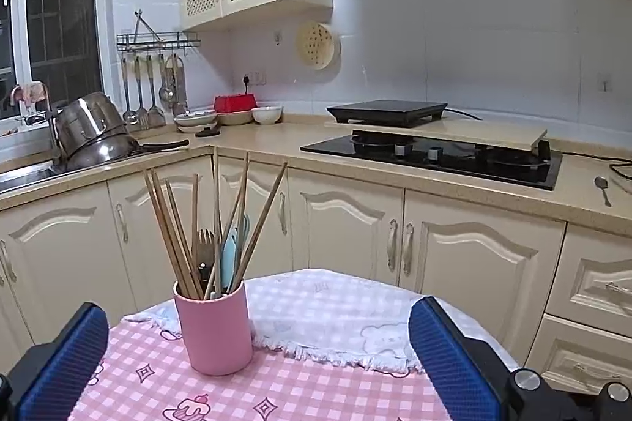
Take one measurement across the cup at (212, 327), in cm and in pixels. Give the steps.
Physical span ≈ 7.8 cm
Edge pixels: (181, 332), (249, 323)
Apparent span = √((249 − 181)² + (332 − 323)²) = 69 px
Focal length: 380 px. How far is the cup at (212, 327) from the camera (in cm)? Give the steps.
Depth = focal length × physical span ÷ apparent span = 380 × 7.8 ÷ 69 = 43.0 cm
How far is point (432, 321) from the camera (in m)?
0.10
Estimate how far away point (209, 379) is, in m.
0.41
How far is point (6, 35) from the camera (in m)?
1.36
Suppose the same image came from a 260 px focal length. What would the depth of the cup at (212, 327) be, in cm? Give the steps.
Depth = focal length × physical span ÷ apparent span = 260 × 7.8 ÷ 69 = 29.4 cm
